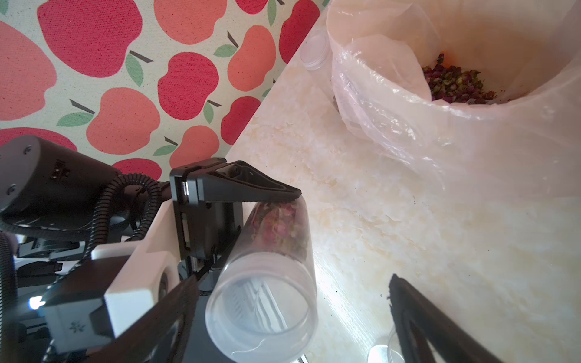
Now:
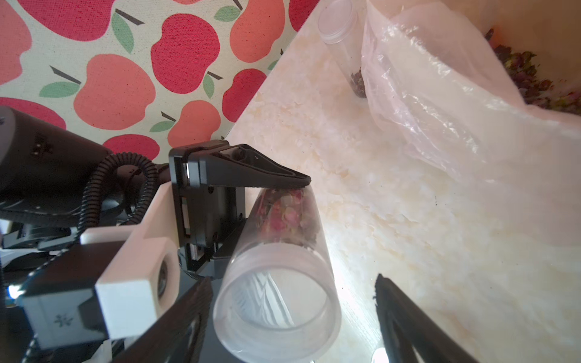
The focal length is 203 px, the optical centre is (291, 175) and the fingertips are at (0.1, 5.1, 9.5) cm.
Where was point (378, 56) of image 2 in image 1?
[339, 74]
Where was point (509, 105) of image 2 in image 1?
[421, 98]
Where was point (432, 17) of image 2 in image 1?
[370, 44]
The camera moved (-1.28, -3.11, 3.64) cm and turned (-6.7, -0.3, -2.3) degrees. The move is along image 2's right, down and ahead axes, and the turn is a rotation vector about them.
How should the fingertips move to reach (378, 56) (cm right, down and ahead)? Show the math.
Match in image 1: (339, 74)
Lens distortion: small
With the camera's turn undone = (339, 74) rotated by (6.7, 0.3, 2.3) degrees = (348, 44)
Disparity in x = 348 - 378 = -30 px
Pixels from centre = 348 - 291 = 57 px
Depth = (focal length · move right - pixels from centre · move ahead) / disparity = (203 · (-1.28) - 57 · 3.64) / (-30) = (-259.84 - 207.48) / (-30) = -467.32 / (-30) = 15.6 cm
Right of the camera ≈ 6.6 cm
Down from the camera ≈ -8.5 cm
Offset = (right, down, depth) - fingertips = (6.6, -8.5, 15.6) - (0.1, 5.1, 9.5) = (6.5, -13.6, 6.1) cm
Between the fingers? no
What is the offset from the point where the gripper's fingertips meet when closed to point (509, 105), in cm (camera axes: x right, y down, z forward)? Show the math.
Match in image 1: (421, 98)
Lens distortion: small
With the camera's turn undone = (421, 98) rotated by (6.7, 0.3, 2.3) degrees = (433, 75)
Disparity in x = 433 - 509 = -76 px
Pixels from centre = 433 - 291 = 142 px
Depth = (focal length · move right - pixels from centre · move ahead) / disparity = (203 · (-1.28) - 142 · 3.64) / (-76) = (-259.84 - 516.88) / (-76) = -776.72 / (-76) = 10.2 cm
Right of the camera ≈ 10.9 cm
Down from the camera ≈ -3.3 cm
Offset = (right, down, depth) - fingertips = (10.9, -3.3, 10.2) - (0.1, 5.1, 9.5) = (10.8, -8.4, 0.7) cm
Between the fingers? no
